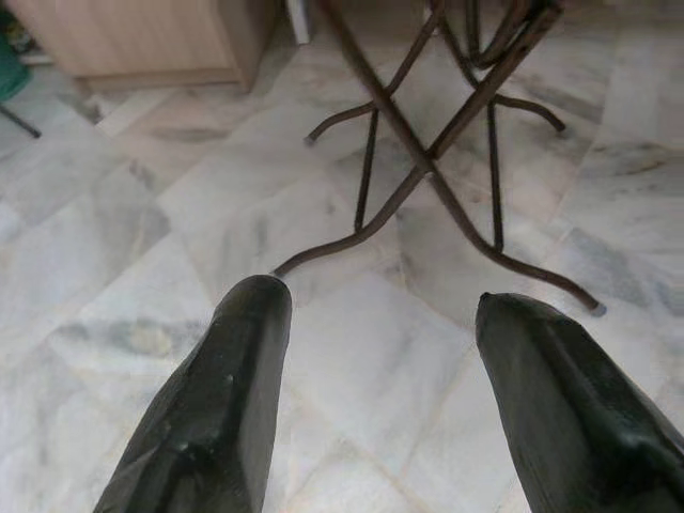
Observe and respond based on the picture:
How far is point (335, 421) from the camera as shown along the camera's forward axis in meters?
0.790

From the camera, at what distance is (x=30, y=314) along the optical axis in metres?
0.992

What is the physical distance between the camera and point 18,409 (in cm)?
88.3

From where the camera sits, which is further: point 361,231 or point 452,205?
point 361,231

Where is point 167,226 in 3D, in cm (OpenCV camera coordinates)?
(-44.0, -7.5, 107.2)

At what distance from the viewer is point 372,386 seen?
815mm

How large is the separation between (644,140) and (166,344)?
117.4cm

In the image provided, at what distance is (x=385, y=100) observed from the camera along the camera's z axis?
622 millimetres

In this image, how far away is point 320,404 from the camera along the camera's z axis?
0.809 meters

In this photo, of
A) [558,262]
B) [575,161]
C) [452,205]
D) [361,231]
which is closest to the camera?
[452,205]

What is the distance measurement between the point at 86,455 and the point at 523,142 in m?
1.159

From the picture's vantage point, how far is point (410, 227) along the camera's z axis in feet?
3.215

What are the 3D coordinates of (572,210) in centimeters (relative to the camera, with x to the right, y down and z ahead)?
(49.3, -10.1, 94.5)

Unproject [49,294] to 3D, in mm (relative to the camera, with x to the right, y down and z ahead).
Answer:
(-694, 89, 1014)

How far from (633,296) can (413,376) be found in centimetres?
45.6

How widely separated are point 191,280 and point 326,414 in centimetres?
43.1

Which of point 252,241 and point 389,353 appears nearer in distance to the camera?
point 389,353

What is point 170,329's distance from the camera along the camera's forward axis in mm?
927

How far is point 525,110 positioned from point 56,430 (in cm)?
123.8

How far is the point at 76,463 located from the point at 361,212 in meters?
0.727

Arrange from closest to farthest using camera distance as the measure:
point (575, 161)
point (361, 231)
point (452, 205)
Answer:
point (452, 205)
point (361, 231)
point (575, 161)

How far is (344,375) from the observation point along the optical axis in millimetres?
831
